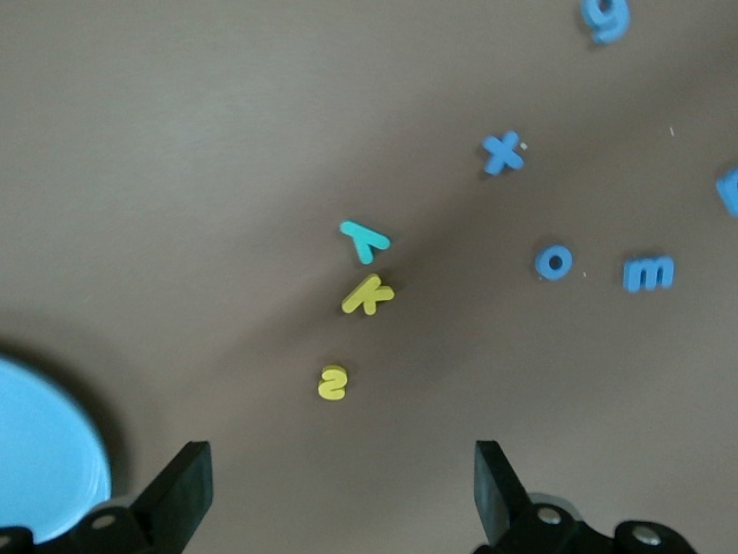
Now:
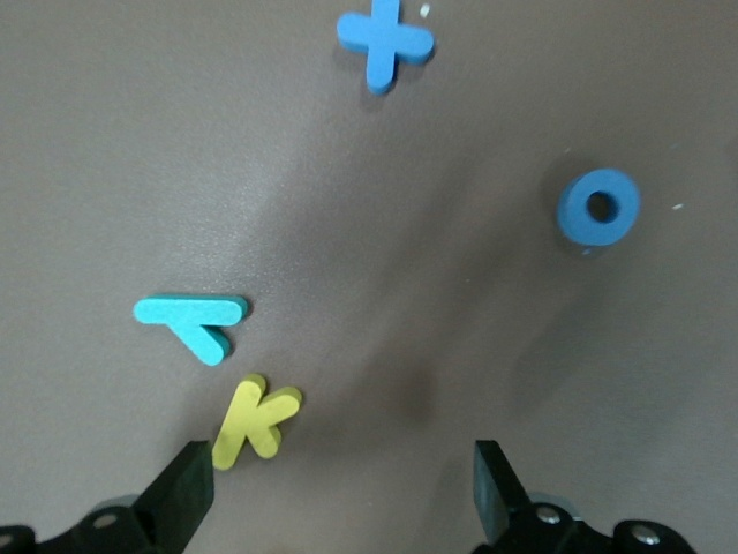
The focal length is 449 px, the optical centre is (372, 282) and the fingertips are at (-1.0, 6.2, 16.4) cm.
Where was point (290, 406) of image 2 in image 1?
[389, 294]
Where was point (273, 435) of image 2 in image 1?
[375, 306]
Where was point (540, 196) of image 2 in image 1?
[532, 247]
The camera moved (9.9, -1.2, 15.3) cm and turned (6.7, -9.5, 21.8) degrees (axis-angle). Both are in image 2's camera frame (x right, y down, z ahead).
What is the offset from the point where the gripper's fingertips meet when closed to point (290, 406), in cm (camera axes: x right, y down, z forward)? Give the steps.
Match in image 1: (389, 294)
Lens distortion: small
Without the rotation = (389, 294) rotated by (-6.7, 9.5, -21.8) degrees = (477, 325)
Disparity in x = 477 - 290 = 187 px
Pixels from centre = 477 - 372 = 105 px
Depth = (focal length * move right - pixels from centre * move ahead) / disparity = (449 * 9.9 - 105 * 15.3) / 187 = (4445.1 - 1606.5) / 187 = 2838.6 / 187 = 15.2 cm
Right of the camera = (x - centre x) * depth / focal length = (290 - 372) * 15.2 / 449 = -2.8 cm
Down from the camera = (y - centre y) * depth / focal length = (406 - 282) * 15.2 / 449 = 4.2 cm
From the fingertips = (right, down, depth) - fingertips = (-2.8, 4.2, 15.2) - (-1.0, 6.2, 16.4) = (-1.8, -2.0, -1.2) cm
Between the fingers? no
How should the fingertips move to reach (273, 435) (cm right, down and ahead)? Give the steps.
Match in image 1: (375, 306)
Lens distortion: small
Without the rotation = (375, 306) rotated by (-6.7, 9.5, -21.8) degrees = (468, 342)
Disparity in x = 468 - 273 = 195 px
Pixels from centre = 468 - 372 = 96 px
Depth = (focal length * move right - pixels from centre * move ahead) / disparity = (449 * 9.9 - 96 * 15.3) / 195 = (4445.1 - 1468.8) / 195 = 2976.3 / 195 = 15.3 cm
Right of the camera = (x - centre x) * depth / focal length = (273 - 372) * 15.3 / 449 = -3.4 cm
Down from the camera = (y - centre y) * depth / focal length = (435 - 282) * 15.3 / 449 = 5.2 cm
From the fingertips = (right, down, depth) - fingertips = (-3.4, 5.2, 15.3) - (-1.0, 6.2, 16.4) = (-2.4, -1.0, -1.1) cm
Between the fingers? maybe
